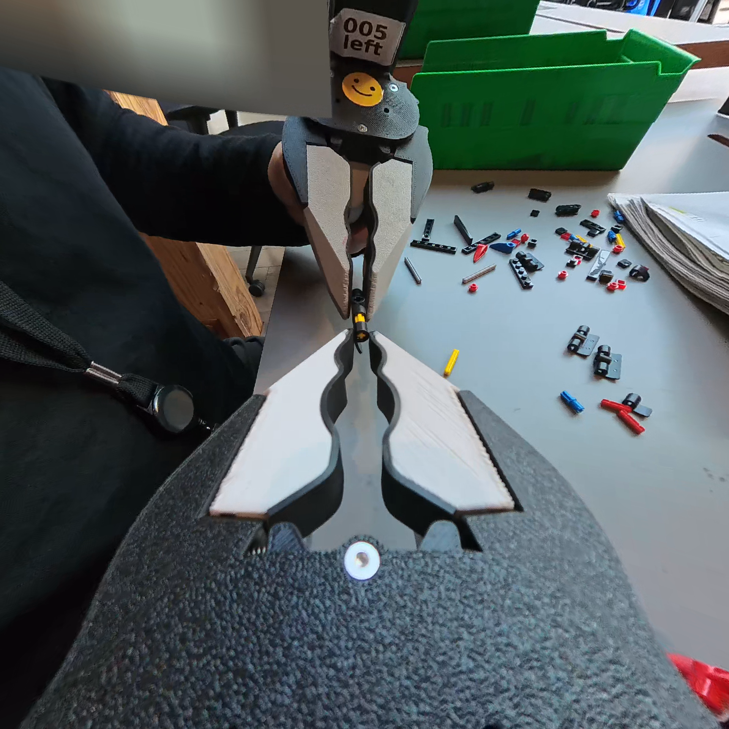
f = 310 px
What is the depth value of the spot at column 300, row 235? Say it as you would aloud.
=> twenty-nine centimetres
How big is the depth gap between the spot at column 540, row 171 and the spot at column 544, row 516? Say it as you would aloud.
=> thirty-four centimetres
Distance from camera: which is greater, the spot at column 294, row 652 or the spot at column 658, row 108?
=> the spot at column 658, row 108
Tell me: the spot at column 509, row 414 or the spot at column 585, row 81, which is nearer the camera?
=> the spot at column 509, row 414
Distance, the spot at column 540, row 171 to the spot at column 658, row 108? Say it as you would aloud.
=> twelve centimetres
